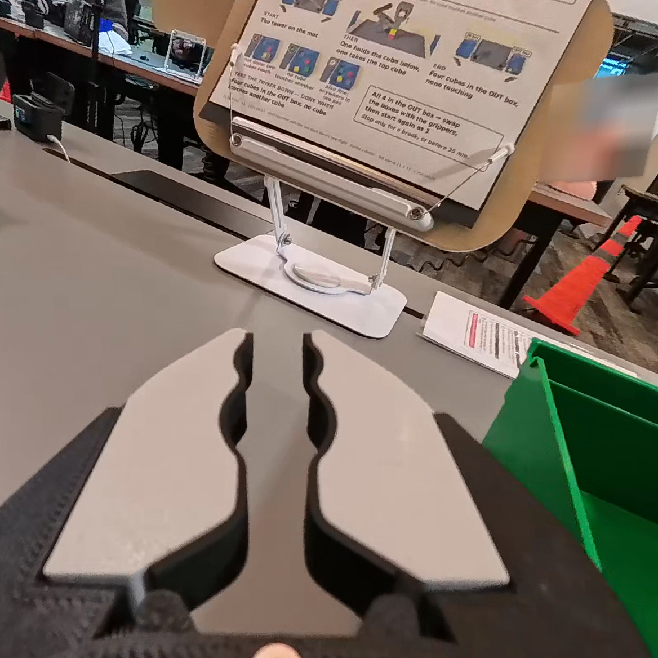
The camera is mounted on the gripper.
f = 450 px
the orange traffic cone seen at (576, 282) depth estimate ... 2.947 meters
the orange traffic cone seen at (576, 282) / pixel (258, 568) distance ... 3.122 meters
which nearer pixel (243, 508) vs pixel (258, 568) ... pixel (243, 508)
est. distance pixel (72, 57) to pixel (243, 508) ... 2.577 meters
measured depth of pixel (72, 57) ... 2.008 meters
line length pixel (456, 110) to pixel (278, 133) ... 0.160 meters
